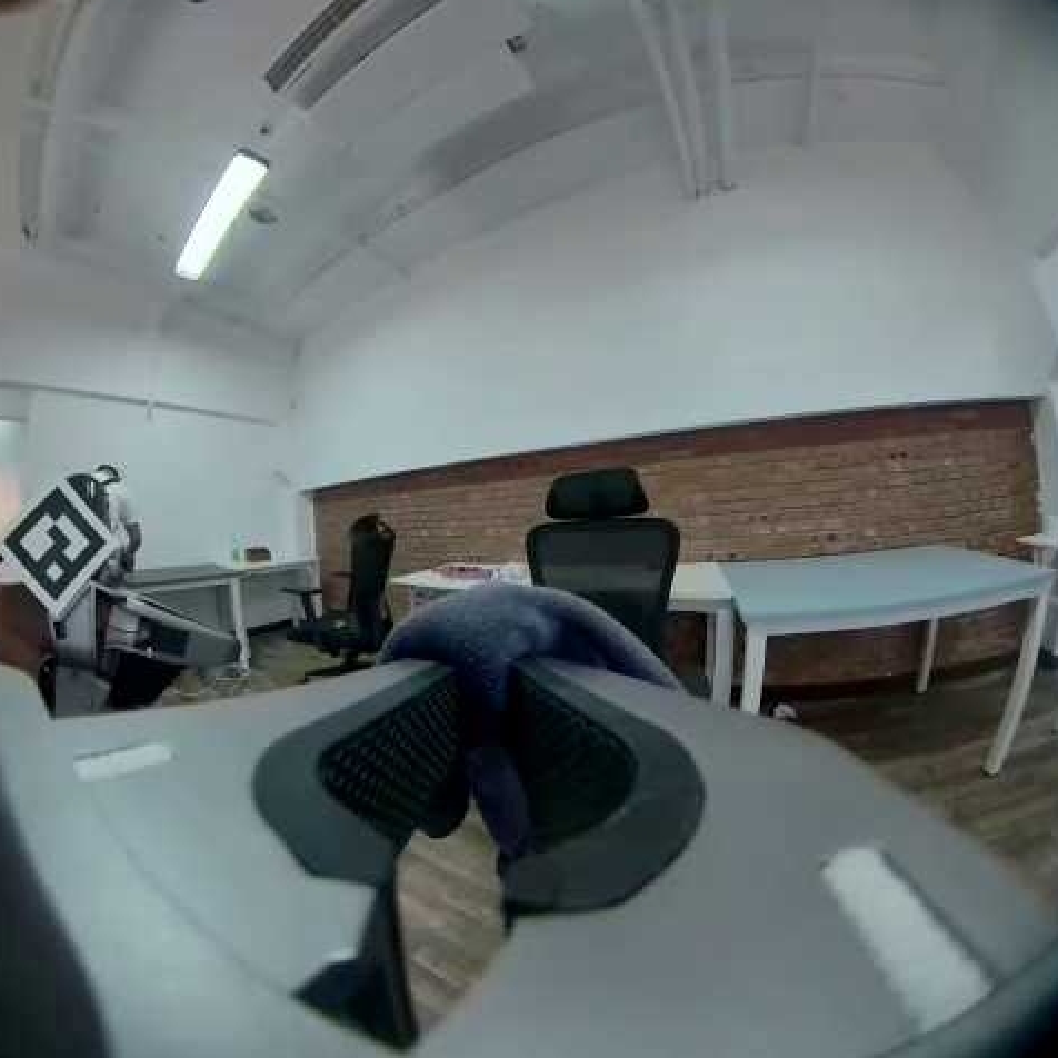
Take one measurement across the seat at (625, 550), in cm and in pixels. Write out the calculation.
Actual size ≈ 48.6 cm
Edges: (545, 504), (672, 578)
Apparent size = √((672 - 545)² + (578 - 504)²) = 147 px
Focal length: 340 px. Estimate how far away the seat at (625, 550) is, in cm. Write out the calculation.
Distance from the camera = focal length × actual size / apparent size = 340 × 48.6 / 147 = 112.4 cm
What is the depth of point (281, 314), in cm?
280.3
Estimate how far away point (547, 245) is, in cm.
177.8
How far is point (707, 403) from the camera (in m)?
1.378
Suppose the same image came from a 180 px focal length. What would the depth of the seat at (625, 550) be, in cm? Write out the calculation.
Distance from the camera = focal length × actual size / apparent size = 180 × 48.6 / 147 = 59.5 cm
